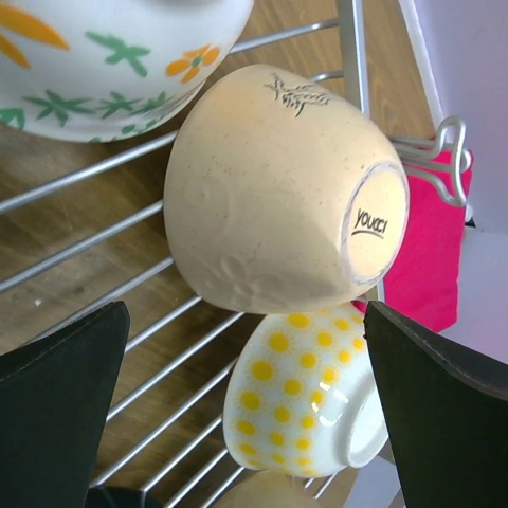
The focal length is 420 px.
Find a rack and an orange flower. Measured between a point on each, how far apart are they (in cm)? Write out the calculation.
Rack: pixel (417, 152), depth ≈ 19.8 cm
Orange flower: pixel (205, 55), depth ≈ 11.6 cm
Offset in the image plane ≈ 9.1 cm
Depth offset = 19.8 - 11.6 = 8.2 cm
Distance = √(offset in the image plane² + depth offset²) = √(9.1² + 8.2²) = 12.2 cm
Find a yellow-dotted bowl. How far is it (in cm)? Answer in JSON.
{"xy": [302, 412], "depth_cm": 19.9}
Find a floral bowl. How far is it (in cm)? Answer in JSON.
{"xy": [69, 69], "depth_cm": 9.9}
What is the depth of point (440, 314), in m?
0.489
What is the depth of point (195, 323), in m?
0.248
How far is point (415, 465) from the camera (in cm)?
9.9
